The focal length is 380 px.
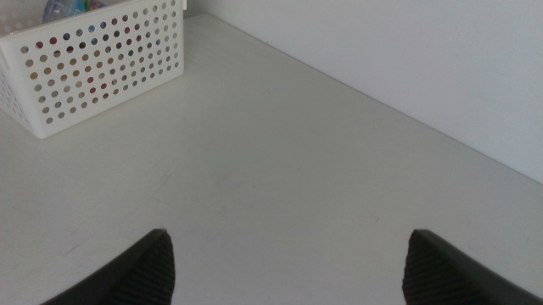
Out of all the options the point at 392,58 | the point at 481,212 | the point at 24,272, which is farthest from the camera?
the point at 392,58

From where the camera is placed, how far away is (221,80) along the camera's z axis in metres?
0.62

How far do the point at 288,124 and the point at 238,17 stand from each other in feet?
0.97

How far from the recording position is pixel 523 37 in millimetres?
439

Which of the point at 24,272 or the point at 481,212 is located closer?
the point at 24,272

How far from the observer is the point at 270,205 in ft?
1.42

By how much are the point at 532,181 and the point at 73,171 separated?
0.57 meters

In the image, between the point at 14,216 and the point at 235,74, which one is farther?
the point at 235,74

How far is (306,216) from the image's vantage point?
0.43 m

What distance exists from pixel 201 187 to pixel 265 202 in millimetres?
76

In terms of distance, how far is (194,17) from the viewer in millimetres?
803

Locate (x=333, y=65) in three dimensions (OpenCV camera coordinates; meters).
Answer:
(0.111, -0.147, 0.636)

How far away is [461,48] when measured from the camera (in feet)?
1.61

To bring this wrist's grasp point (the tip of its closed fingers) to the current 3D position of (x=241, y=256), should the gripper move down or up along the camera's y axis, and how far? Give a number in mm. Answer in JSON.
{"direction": "down", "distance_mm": 69}

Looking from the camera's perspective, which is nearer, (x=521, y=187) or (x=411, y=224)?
(x=411, y=224)

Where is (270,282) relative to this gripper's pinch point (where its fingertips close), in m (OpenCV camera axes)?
(-0.003, 0.089, 0.243)

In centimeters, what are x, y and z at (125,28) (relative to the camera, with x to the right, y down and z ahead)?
(-17.5, -15.6, 47.7)

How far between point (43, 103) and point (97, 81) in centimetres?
7.1

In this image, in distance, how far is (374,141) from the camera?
537 millimetres

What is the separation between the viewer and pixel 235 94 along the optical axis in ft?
1.96

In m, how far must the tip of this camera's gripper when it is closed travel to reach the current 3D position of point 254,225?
0.29

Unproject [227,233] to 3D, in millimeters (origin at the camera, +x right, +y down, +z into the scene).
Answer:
(-40, 82, 399)

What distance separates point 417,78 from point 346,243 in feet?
0.93

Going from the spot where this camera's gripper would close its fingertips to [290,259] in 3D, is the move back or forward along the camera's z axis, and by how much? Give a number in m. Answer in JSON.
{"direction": "forward", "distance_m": 0.263}

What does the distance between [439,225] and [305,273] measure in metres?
0.17

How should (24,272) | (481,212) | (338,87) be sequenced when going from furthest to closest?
(338,87)
(481,212)
(24,272)

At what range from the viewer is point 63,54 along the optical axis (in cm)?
42.9
